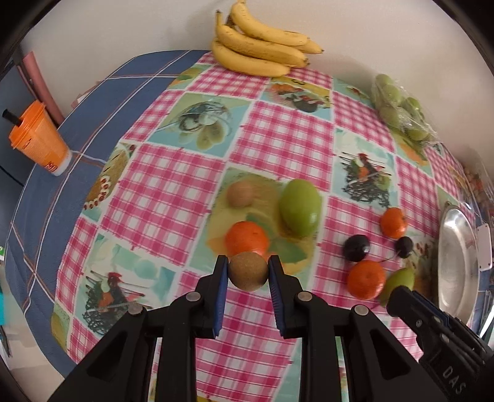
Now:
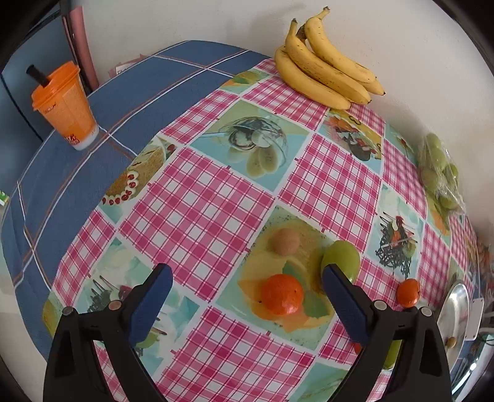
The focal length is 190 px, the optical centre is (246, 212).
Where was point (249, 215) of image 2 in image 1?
[205, 181]
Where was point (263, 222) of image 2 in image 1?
[219, 184]
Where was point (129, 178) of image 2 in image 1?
[102, 182]
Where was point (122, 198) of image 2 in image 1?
[99, 200]
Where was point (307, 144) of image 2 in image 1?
[250, 111]
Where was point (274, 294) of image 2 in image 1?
[235, 240]
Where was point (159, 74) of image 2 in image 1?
[114, 93]
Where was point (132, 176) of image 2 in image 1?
[104, 180]
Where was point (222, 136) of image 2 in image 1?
[173, 126]
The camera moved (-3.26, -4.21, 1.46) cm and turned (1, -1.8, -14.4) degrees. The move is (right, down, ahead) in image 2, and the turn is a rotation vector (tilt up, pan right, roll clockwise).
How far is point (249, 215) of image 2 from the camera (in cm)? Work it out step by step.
Same point in image 1: (205, 181)
Lens distortion: small
Corrected for the turn = (205, 181) rotated by (-1, 1.8, 14.4) degrees = (220, 176)
Parallax in y = 176 - 215 = -39 px
Pixels from centre = 176 - 212 = -36 px
Depth = (focal length * move down - pixels from centre * move ahead) / parallax = (190 * (-4.21) - (-36) * 1.46) / (-39) = (-799.9 - (-52.56)) / (-39) = -747.34 / (-39) = 19.2 cm
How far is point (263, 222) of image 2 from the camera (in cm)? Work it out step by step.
Same point in image 1: (219, 184)
Lens distortion: small
Corrected for the turn = (219, 184) rotated by (-1, 1.8, 14.4) degrees = (232, 182)
Parallax in y = 182 - 222 = -40 px
Pixels from centre = 182 - 212 = -30 px
Depth = (focal length * move down - pixels from centre * move ahead) / parallax = (190 * (-4.21) - (-30) * 1.46) / (-40) = (-799.9 - (-43.8)) / (-40) = -756.1 / (-40) = 18.9 cm
